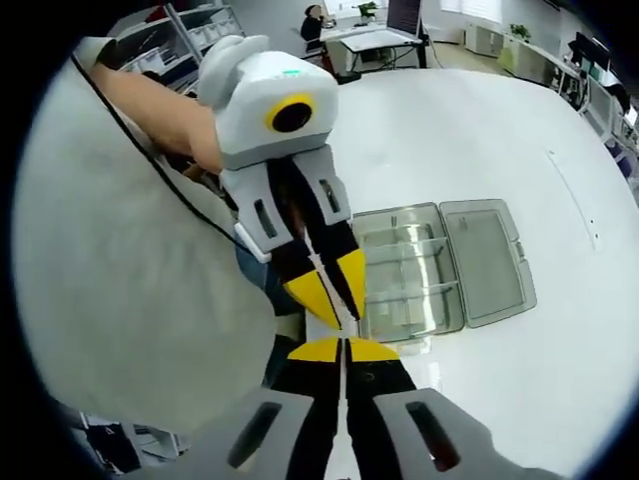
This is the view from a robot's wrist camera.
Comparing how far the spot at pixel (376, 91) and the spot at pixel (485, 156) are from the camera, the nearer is the spot at pixel (485, 156).
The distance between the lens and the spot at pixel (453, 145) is 13.2 in.
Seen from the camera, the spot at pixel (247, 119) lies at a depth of 3.2 in.
